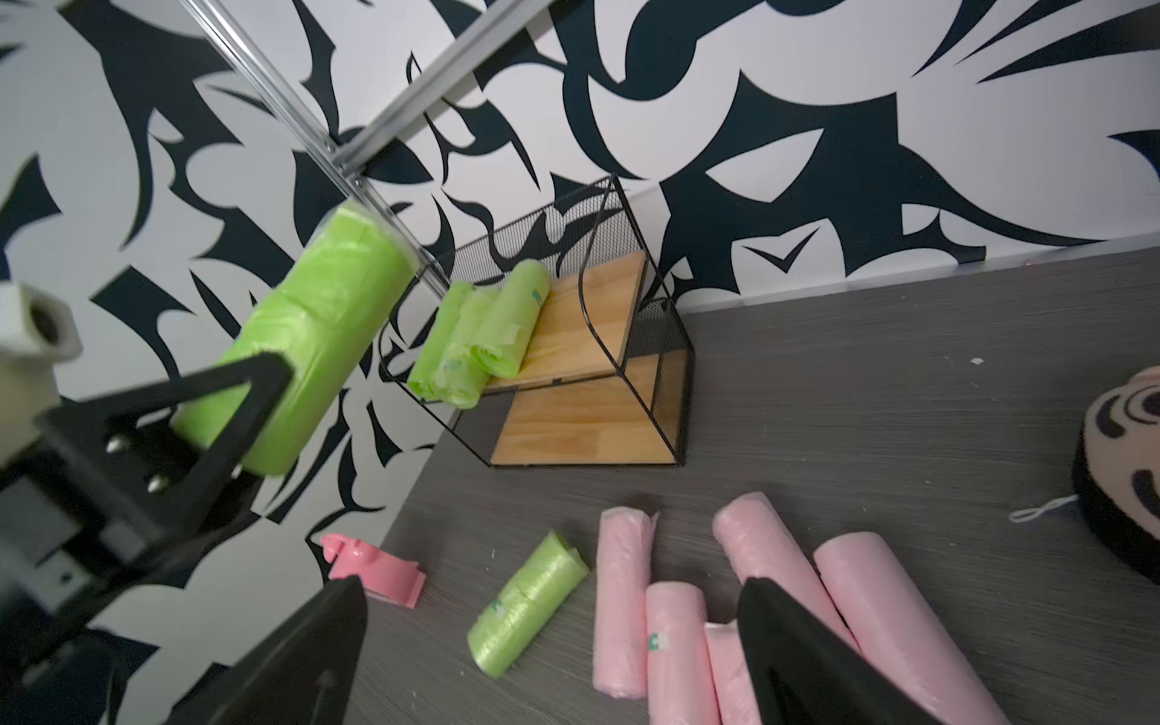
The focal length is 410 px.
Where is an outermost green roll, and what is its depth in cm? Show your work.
Pixel: (429, 360)
Edges: (419, 397), (457, 281)
Span in pixels = sqrt((457 - 419)^2 + (397 - 281)^2) = 122 px
True span ≈ 15.2 cm
Depth = focal length * true span / span in pixels = 410 * 15.2 / 122 = 51.1 cm
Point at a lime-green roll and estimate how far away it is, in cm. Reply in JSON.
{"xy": [505, 333], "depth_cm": 41.1}
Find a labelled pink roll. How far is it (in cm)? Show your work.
Pixel: (683, 698)
Edges: (647, 655), (708, 652)
Span in pixels = sqrt((708 - 647)^2 + (655 - 652)^2) = 61 px
True span ≈ 4.5 cm
Depth = focal length * true span / span in pixels = 410 * 4.5 / 61 = 30.2 cm
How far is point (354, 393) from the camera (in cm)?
70.3
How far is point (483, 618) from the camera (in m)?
0.42
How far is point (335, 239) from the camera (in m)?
0.21
